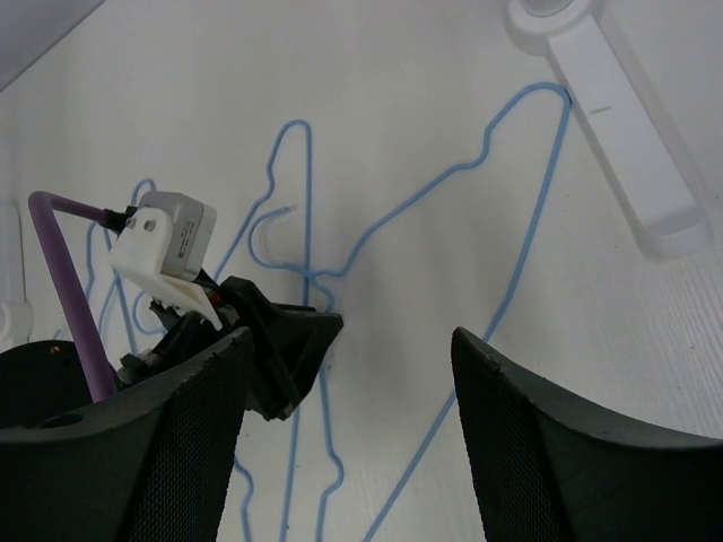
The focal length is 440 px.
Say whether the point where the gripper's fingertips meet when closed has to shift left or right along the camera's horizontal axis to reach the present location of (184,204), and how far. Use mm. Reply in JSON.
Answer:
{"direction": "left", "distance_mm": 86}

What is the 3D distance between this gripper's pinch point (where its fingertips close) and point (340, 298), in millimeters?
220

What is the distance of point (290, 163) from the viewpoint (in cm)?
41.1

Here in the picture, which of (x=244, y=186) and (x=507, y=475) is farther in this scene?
(x=244, y=186)

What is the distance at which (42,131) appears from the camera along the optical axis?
25.49 inches

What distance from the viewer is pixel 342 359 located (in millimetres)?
362

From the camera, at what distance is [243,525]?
390 millimetres

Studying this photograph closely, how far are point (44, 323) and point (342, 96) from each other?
0.500 meters

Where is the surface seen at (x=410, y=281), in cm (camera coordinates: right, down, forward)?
(3.8, 0.5, 34.1)

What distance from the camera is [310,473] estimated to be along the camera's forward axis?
364mm

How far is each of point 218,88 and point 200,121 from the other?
0.131ft

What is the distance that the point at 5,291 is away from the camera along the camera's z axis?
2.013 ft

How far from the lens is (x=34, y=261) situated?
614 millimetres

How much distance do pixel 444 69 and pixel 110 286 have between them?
1.443 feet

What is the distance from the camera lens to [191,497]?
92mm

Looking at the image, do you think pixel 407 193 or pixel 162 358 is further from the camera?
pixel 407 193

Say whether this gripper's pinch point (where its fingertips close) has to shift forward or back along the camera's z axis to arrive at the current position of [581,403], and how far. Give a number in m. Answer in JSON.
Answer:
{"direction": "back", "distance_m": 0.062}

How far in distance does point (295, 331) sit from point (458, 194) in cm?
15.6

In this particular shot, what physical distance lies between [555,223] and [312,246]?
197 millimetres

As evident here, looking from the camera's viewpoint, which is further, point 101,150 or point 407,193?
point 101,150

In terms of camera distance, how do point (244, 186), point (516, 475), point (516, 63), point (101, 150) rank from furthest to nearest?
1. point (101, 150)
2. point (244, 186)
3. point (516, 63)
4. point (516, 475)

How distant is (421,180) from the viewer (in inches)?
13.62

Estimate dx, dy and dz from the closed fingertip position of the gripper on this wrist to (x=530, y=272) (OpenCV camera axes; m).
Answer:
(0.119, -0.022, 0.151)

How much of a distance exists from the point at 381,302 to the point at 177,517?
0.892 ft

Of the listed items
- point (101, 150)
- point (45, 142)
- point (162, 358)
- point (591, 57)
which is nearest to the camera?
point (162, 358)

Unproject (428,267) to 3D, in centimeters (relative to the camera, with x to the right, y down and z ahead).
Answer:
(5.1, -0.6, 33.5)

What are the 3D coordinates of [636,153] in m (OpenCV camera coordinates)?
(0.163, -0.072, 0.260)
